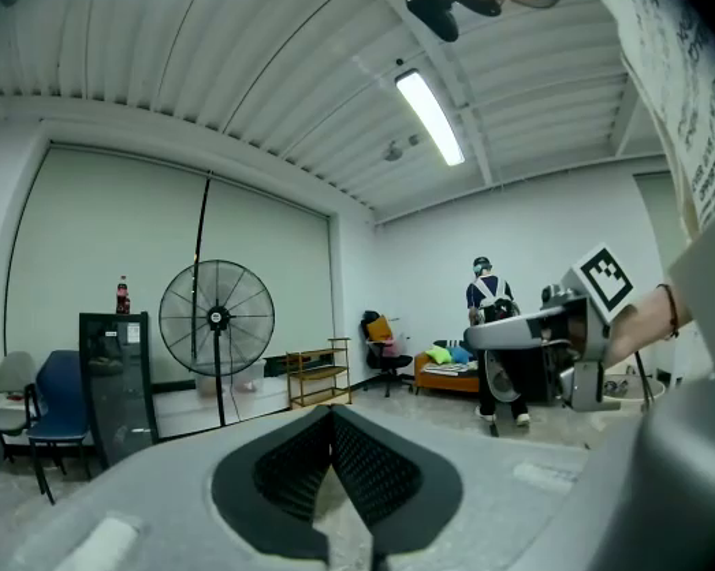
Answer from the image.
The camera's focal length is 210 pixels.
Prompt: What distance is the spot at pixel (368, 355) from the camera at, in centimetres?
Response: I'd say 288.8 centimetres.

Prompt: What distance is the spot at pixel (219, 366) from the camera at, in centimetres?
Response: I'd say 113.8 centimetres.

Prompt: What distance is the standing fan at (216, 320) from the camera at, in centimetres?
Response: I'd say 113.4 centimetres.

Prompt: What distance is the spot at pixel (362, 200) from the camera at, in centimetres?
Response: I'd say 331.4 centimetres.

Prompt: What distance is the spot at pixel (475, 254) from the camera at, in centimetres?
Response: I'd say 276.8 centimetres.

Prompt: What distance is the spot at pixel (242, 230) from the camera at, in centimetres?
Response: I'd say 200.2 centimetres.

